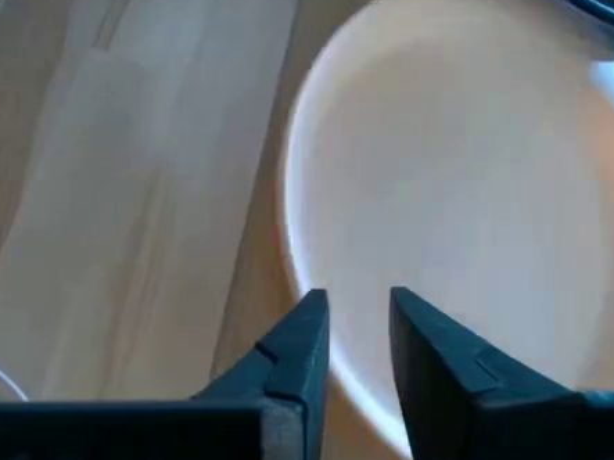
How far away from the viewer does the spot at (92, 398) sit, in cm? 24.9 centimeters
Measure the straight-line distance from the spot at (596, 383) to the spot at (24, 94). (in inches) 13.6 inches
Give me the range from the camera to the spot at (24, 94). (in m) 0.285 meters
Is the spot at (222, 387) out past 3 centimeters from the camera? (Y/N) Y
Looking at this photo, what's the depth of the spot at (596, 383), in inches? 7.0 inches
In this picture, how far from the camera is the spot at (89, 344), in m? 0.257 meters
